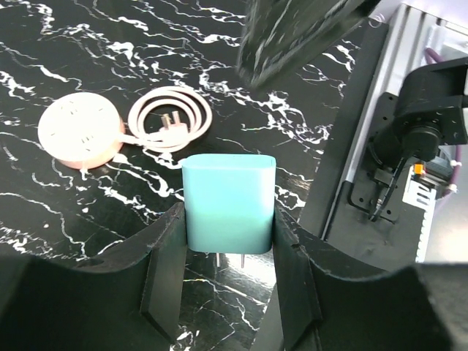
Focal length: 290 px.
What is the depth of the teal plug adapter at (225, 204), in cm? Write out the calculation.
True size ≈ 4.0 cm
Edge pixels: (185, 204), (273, 204)
Size in pixels = 273 - 185 = 88 px
Depth = focal length × true size / size in pixels = 290 × 4.0 / 88 = 13.2 cm
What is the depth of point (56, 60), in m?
0.428
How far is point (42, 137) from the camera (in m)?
0.356
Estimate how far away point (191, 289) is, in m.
0.342
